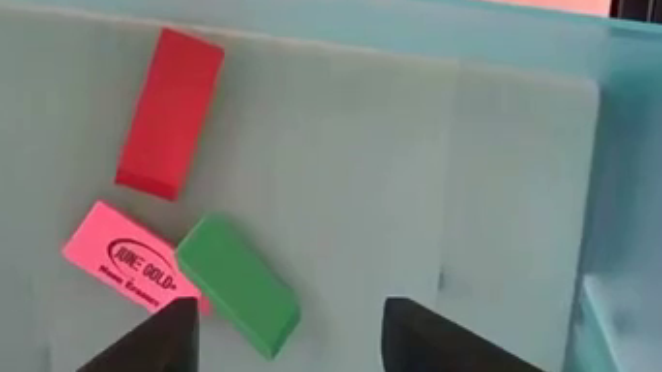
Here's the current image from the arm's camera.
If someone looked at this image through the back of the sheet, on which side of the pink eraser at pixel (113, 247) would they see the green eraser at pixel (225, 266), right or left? Left.
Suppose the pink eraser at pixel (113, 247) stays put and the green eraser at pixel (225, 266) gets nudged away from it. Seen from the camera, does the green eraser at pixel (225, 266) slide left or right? Right.
